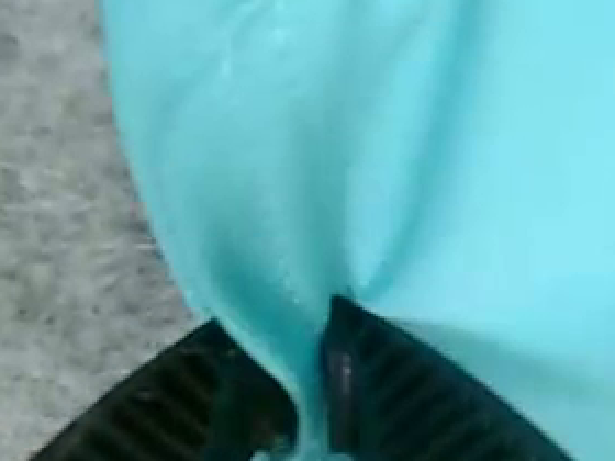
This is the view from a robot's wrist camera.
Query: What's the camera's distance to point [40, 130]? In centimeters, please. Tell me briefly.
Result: Roughly 11.1 centimeters.
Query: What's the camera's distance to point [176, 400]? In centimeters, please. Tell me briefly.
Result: 10.9 centimeters or so.
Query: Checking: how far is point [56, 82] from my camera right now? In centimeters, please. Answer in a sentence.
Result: I'd say 10.7 centimeters.
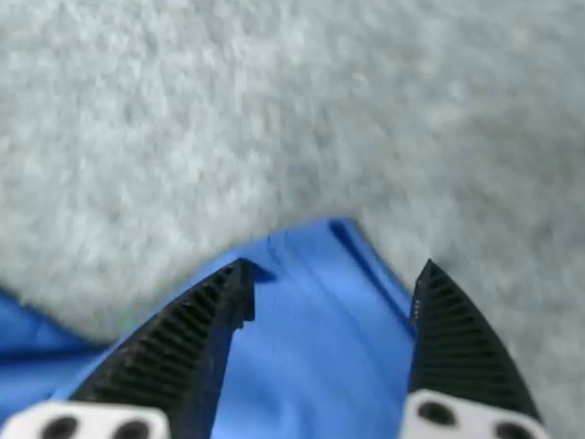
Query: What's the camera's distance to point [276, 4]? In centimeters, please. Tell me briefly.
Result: Roughly 9.6 centimeters.
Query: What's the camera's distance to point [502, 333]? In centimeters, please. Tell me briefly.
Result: 13.6 centimeters or so.
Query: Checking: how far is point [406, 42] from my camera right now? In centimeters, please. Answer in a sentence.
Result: I'd say 9.9 centimeters.
